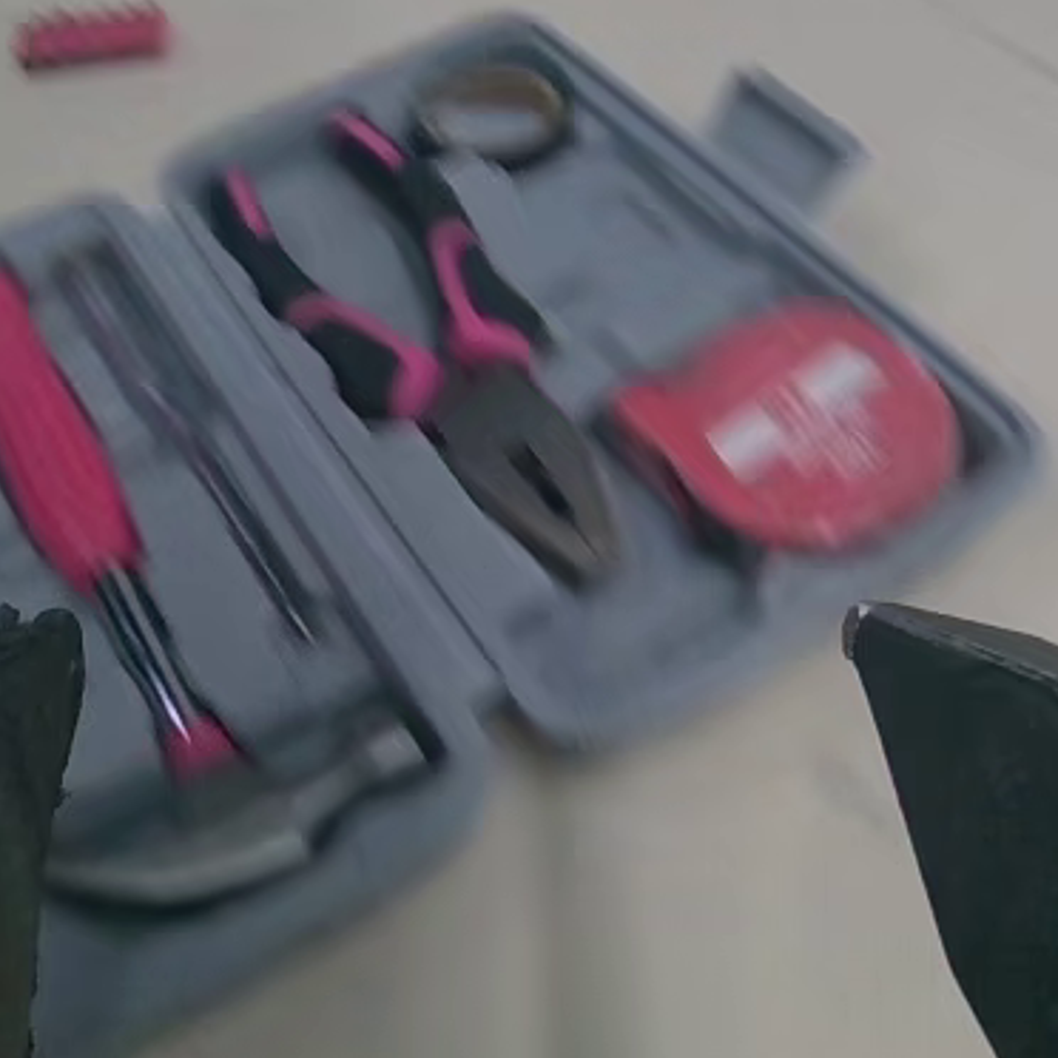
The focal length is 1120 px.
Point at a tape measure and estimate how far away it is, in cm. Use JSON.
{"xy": [800, 430], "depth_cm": 23.1}
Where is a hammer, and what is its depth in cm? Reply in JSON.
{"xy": [243, 829], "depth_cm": 20.6}
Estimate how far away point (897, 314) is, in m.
0.253
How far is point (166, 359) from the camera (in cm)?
27.2
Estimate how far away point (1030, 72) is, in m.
0.325
